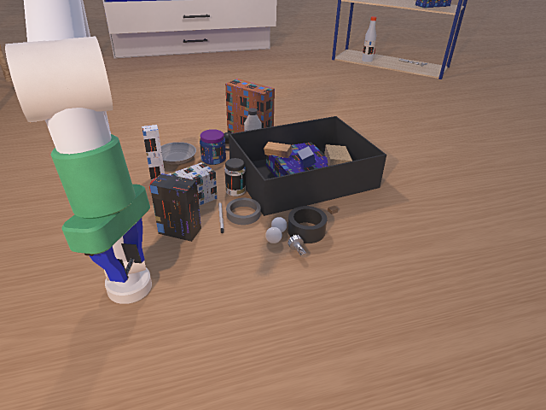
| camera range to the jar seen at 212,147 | 4.5 feet |
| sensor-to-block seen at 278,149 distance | 4.3 feet |
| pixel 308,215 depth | 3.8 feet |
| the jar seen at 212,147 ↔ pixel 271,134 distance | 0.7 feet |
